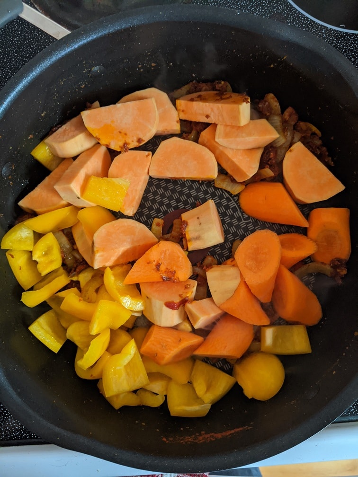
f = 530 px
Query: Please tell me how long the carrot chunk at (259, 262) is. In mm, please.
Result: 55 mm or so.
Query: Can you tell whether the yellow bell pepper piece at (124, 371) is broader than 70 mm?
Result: no
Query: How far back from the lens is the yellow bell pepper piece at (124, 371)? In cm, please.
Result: 40.2 cm, roughly.
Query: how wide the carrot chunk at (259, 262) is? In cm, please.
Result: Around 3.3 cm, I'd say.
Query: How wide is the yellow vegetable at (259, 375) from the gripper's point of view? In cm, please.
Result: About 3.6 cm, judging by the image.
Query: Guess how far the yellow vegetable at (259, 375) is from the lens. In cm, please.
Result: It's roughly 40.3 cm from the lens.
